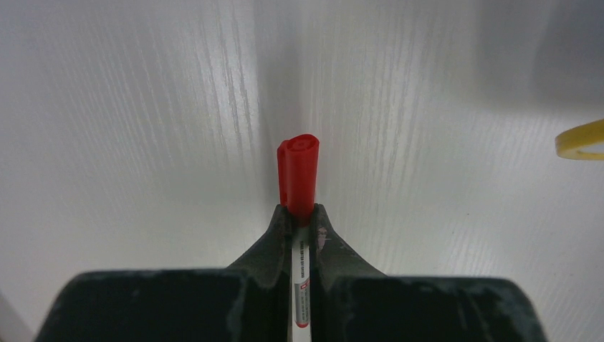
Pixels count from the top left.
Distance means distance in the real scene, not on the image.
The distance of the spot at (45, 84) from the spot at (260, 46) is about 89 mm.
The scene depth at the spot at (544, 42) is 119 mm.
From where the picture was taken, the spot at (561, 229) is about 167 mm away.
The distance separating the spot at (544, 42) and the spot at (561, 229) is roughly 107 mm.
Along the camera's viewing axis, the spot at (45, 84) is 126 mm out.
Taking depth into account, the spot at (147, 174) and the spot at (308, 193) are 80 mm apart.
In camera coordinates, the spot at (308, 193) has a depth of 123 mm.
